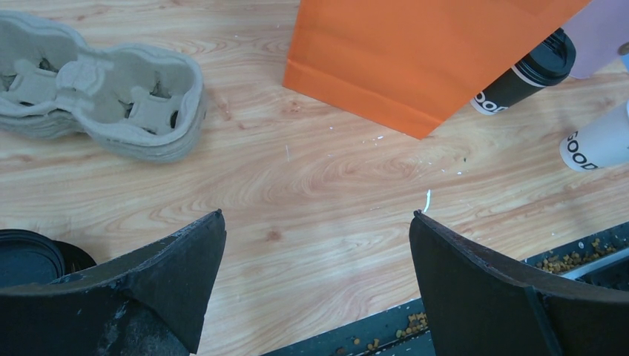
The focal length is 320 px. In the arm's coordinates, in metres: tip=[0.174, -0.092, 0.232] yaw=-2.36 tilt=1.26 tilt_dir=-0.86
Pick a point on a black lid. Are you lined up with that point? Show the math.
Black lid: at (549, 61)
Where the gripper would land if lowered vertically: (274, 266)
Error right in the picture ≈ 0.318 m
Error up in the picture ≈ 0.247 m
Picture right, in the arm's axes = (cos(yaw), sin(yaw)) = (cos(-2.36), sin(-2.36)) = (-0.710, -0.704)
Picture up, in the arm's axes = (-sin(yaw), cos(yaw)) = (0.704, -0.710)
Move = error right × picture right + error up × picture up = 0.318 × (-0.710, -0.704) + 0.247 × (0.704, -0.710) = (-0.052, -0.399) m
New position = tip + move = (0.174, -0.092) + (-0.052, -0.399) = (0.122, -0.491) m
Distance to move = √((-0.052)² + (-0.399)²) = 0.402 m
Lined up (within 0.02 m)? 0.402 ≥ 0.02, so no
